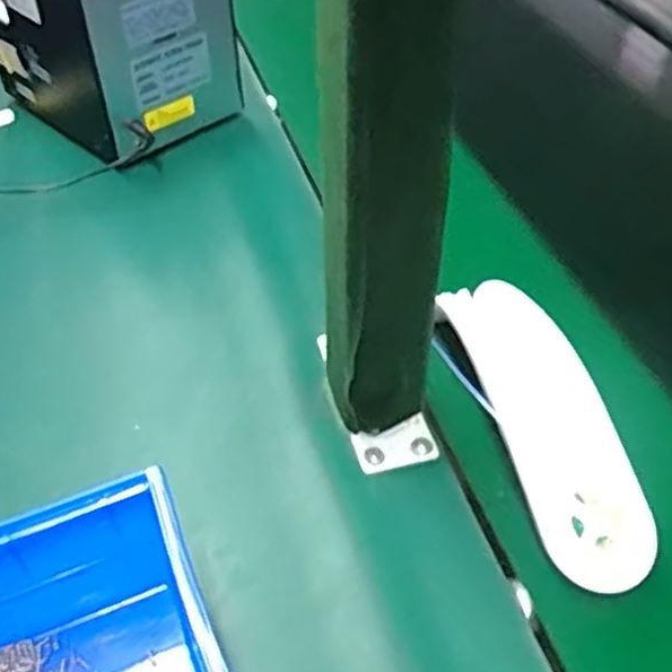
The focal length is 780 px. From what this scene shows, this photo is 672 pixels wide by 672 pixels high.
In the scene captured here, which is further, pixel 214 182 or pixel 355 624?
pixel 214 182

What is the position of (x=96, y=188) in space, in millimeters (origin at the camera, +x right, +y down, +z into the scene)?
(-172, -107, 555)

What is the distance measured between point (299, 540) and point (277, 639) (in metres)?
0.049

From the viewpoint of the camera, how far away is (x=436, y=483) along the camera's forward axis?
1.270 ft

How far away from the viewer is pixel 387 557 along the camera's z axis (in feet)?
1.181

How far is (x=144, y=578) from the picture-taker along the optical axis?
338mm

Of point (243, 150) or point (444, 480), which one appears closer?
point (444, 480)

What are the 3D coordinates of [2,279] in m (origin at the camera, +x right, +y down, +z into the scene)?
(-0.221, -0.038, 0.512)

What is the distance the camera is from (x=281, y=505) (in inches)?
15.06

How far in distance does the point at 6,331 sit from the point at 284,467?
227 millimetres

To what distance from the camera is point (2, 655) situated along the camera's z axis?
0.322 meters

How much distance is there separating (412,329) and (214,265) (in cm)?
20.0

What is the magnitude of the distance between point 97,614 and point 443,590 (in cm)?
15.0

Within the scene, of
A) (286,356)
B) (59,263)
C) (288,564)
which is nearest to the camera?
(288,564)

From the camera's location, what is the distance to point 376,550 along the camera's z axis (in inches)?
14.28

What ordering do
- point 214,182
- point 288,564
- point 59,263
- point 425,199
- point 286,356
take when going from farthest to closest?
point 214,182 > point 59,263 > point 286,356 > point 288,564 > point 425,199

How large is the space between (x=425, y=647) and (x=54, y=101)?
1.754 feet

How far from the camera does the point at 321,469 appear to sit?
398 millimetres

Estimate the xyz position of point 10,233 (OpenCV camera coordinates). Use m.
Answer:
(-0.220, -0.070, 0.523)

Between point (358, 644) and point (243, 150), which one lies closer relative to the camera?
point (358, 644)

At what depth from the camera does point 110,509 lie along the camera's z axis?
302mm

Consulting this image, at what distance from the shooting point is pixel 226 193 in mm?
573
